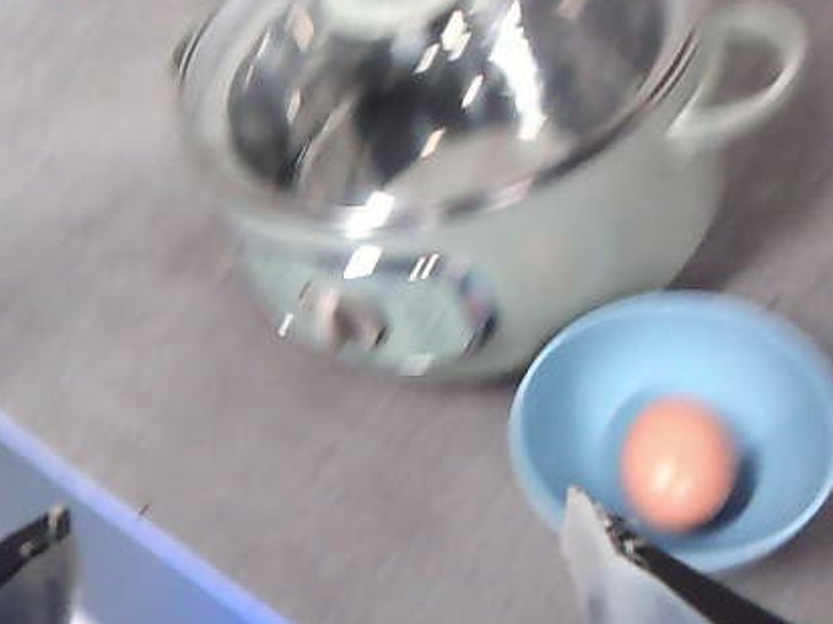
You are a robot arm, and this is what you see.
the way the egg has to move sideways to be horizontally centred in the shot: left.
In this picture, the egg is positioned, with respect to the steamer, to the right.
The way the egg must go, vertically in the frame, to land at the steamer is up.
